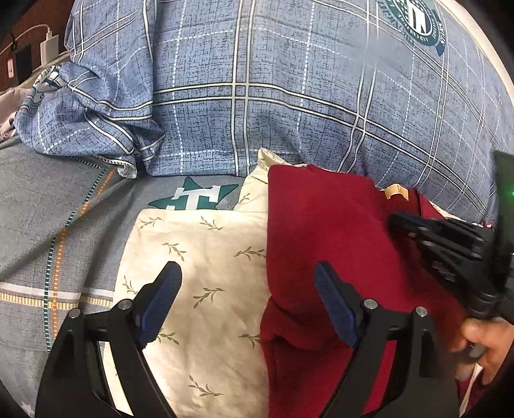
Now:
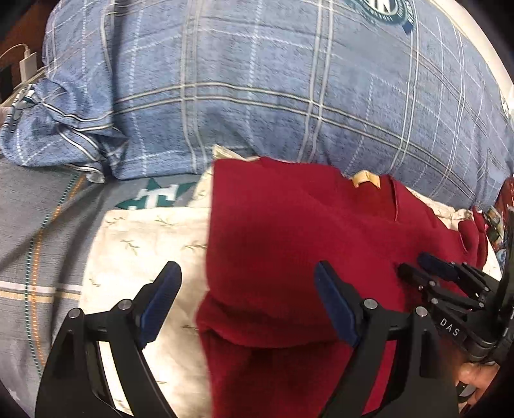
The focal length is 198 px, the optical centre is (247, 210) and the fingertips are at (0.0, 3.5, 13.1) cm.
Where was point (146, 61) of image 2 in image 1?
[192, 53]
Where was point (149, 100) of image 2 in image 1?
[195, 94]
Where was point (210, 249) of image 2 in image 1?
[268, 255]
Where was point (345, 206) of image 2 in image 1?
[379, 216]
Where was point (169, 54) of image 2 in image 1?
[219, 48]
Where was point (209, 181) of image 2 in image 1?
[254, 185]
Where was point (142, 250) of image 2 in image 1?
[189, 255]
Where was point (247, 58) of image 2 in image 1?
[300, 64]
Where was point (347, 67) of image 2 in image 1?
[389, 84]
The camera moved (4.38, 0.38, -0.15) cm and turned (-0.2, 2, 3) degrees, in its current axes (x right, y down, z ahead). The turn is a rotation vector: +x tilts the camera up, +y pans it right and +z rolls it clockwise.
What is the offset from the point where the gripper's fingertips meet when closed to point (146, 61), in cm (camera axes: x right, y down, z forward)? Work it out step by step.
Same point in image 1: (192, 53)
Lens distortion: too large to triangulate
Depth by eye: about 16.3 cm
Right of the camera: about -12.0 cm
Down from the camera: about -17.8 cm
Offset = (right, down, depth) - fingertips = (-12.0, -17.8, 16.3) - (0.0, 3.5, 13.1) = (-12.0, -21.3, 3.2) cm
Is that point where the fingertips would close? no
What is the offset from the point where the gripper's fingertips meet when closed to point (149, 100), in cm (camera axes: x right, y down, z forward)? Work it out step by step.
Same point in image 1: (195, 94)
Lens distortion: too large to triangulate
Depth by eye: about 18.8 cm
Right of the camera: about -11.6 cm
Down from the camera: about -13.1 cm
Offset = (right, down, depth) - fingertips = (-11.6, -13.1, 18.8) - (0.0, 3.5, 13.1) = (-11.6, -16.6, 5.7) cm
Is that point where the fingertips would close? no
